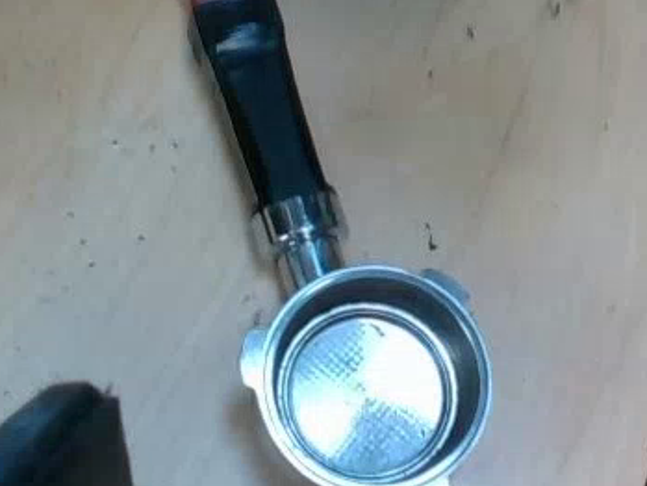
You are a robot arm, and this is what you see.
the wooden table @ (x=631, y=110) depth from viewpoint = 35.7 centimetres
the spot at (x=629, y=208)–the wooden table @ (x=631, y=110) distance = 3.6 centimetres
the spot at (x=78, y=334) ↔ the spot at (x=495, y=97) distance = 14.7 centimetres
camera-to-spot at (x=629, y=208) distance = 34.2 centimetres
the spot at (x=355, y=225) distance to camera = 33.6 centimetres
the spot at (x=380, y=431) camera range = 29.7 centimetres
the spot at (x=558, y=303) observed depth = 32.9 centimetres
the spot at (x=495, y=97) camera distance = 35.6 centimetres
